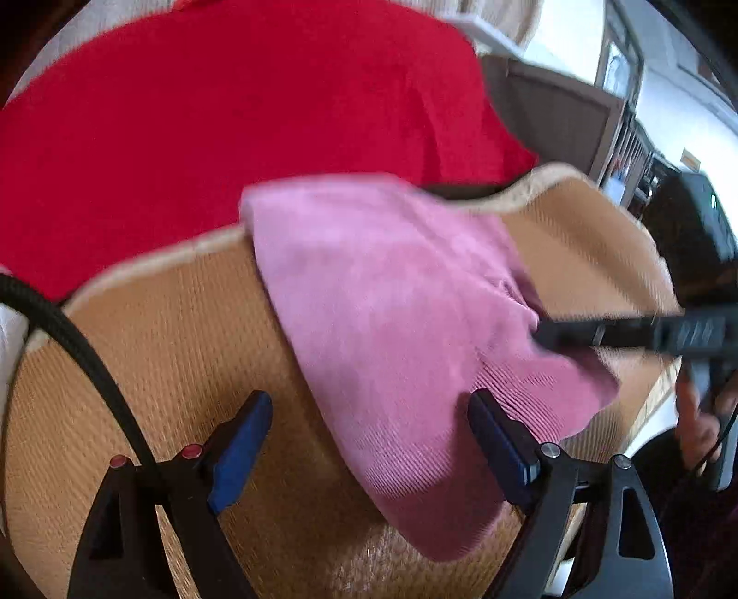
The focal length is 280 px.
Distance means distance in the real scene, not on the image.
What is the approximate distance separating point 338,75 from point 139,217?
394 millimetres

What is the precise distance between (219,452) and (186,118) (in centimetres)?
45.6

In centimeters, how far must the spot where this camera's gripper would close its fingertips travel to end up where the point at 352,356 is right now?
1.7

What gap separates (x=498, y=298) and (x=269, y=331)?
178mm

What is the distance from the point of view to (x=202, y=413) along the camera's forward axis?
0.568 feet

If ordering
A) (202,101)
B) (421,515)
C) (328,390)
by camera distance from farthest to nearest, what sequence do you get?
(202,101), (328,390), (421,515)

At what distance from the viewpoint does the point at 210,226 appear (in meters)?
0.340

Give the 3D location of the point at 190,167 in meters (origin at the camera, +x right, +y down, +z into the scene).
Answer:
(-0.253, -0.213, 0.306)

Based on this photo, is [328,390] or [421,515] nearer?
[421,515]

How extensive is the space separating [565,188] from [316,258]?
0.639m

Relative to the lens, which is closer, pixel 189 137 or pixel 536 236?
pixel 189 137

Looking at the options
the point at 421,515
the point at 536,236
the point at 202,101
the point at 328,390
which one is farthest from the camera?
the point at 536,236

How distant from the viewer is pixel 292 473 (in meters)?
0.156

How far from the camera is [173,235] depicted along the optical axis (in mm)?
316

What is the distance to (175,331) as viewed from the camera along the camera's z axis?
0.705 ft

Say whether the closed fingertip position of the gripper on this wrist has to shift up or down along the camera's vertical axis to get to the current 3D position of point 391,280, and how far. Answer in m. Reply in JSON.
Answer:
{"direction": "up", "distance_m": 0.054}

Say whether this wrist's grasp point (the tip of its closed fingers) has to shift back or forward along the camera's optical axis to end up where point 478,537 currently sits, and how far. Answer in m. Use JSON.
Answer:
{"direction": "back", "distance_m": 0.049}

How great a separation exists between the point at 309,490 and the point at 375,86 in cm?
57.8

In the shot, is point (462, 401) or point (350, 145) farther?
point (350, 145)

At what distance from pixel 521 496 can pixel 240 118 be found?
49.5 cm

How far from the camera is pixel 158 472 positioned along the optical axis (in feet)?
0.175

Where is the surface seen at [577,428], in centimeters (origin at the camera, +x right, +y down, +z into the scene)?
(10.3, 5.5, 10.3)

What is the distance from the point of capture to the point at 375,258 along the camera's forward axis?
0.548 ft

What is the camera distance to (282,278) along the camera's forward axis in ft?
0.573

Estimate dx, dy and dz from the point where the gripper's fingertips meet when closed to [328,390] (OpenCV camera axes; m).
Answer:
(-0.019, 0.001, 0.003)

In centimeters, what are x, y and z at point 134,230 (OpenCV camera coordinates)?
(-32.7, -12.1, 28.4)

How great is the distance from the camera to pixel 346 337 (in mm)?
139
